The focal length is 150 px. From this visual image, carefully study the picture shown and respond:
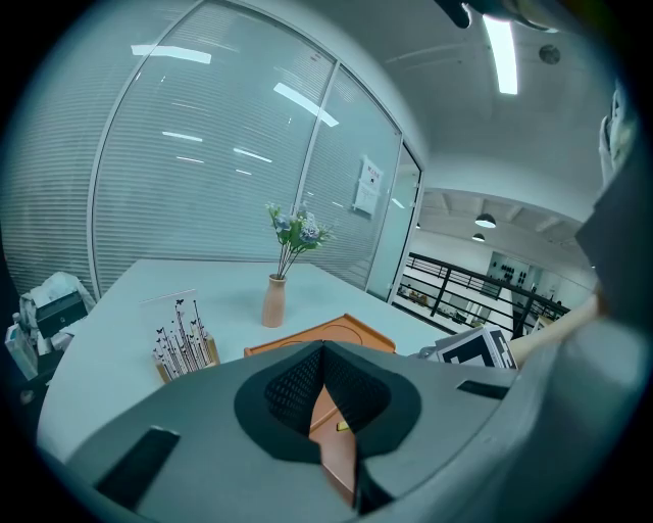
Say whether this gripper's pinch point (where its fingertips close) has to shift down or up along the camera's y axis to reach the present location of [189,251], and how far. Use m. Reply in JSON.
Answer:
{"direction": "up", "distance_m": 0.100}

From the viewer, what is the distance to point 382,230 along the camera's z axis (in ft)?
5.595

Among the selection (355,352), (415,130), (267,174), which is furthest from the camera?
(415,130)

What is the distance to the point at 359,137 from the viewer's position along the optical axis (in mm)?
1103

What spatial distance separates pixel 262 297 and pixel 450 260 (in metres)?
3.938

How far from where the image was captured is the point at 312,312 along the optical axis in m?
0.487

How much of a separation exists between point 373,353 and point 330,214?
3.798ft

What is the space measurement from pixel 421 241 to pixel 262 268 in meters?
3.855

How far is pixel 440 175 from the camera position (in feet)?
6.818

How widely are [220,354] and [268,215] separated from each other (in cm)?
76.8

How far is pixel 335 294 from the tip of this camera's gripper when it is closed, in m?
0.563

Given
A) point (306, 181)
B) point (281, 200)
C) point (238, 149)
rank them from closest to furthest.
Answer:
point (238, 149)
point (281, 200)
point (306, 181)

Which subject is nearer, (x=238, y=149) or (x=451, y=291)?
(x=238, y=149)

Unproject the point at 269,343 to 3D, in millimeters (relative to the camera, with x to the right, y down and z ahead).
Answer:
(-93, 133, 222)

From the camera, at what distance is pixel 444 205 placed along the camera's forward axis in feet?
10.017

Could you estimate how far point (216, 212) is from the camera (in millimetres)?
662

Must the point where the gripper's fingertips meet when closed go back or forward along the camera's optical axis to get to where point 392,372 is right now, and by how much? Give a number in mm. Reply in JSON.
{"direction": "back", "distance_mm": 53}

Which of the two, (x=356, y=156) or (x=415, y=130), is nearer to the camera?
(x=356, y=156)

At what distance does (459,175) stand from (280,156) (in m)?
2.769

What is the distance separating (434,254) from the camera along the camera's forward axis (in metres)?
3.259

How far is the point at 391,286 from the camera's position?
2.581 m

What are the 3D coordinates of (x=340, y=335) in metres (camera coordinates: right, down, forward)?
(0.026, 0.152, 0.296)

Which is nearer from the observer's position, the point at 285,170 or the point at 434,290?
the point at 285,170

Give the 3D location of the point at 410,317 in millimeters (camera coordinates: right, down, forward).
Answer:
(352, 237, 585)

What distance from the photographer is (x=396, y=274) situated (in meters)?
2.540

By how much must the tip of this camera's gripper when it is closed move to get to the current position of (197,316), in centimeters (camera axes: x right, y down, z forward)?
(-21.6, 3.5, 8.6)

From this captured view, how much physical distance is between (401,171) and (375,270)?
1428 mm
